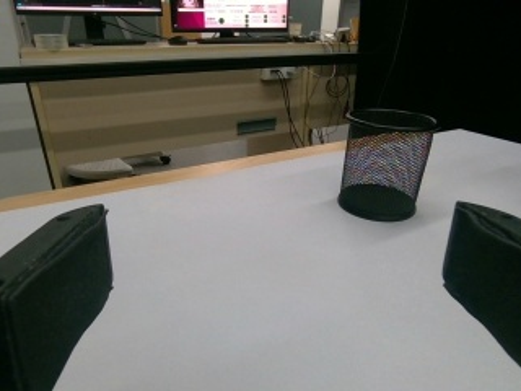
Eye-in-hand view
Operator: Quick one: depth of the cup?
Robot: about 33.6 centimeters
Operator: Please work out how wide the cup is.
Robot: about 7.7 centimeters
